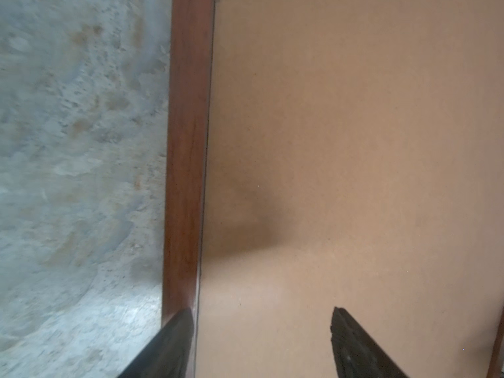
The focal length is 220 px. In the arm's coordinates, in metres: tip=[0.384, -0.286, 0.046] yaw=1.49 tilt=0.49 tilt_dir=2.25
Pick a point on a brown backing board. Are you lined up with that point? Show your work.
Brown backing board: at (192, 19)
Spot straight below the gripper: (239, 278)
Error right in the picture ≈ -0.022 m
Error up in the picture ≈ 0.119 m
Picture right, in the arm's axes = (cos(yaw), sin(yaw)) = (cos(1.49), sin(1.49)) = (0.081, 0.997)
Picture up, in the arm's axes = (-sin(yaw), cos(yaw)) = (-0.997, 0.081)
Move = error right * picture right + error up * picture up = -0.022 * (0.081, 0.997) + 0.119 * (-0.997, 0.081) = (-0.120, -0.012) m
Goal = tip + move = (0.384, -0.286) + (-0.120, -0.012) = (0.264, -0.298) m
Distance to move = sqrt((-0.120)^2 + (-0.012)^2) = 0.121 m
Lined up (within 0.02 m)? 0.121 >= 0.02, so no
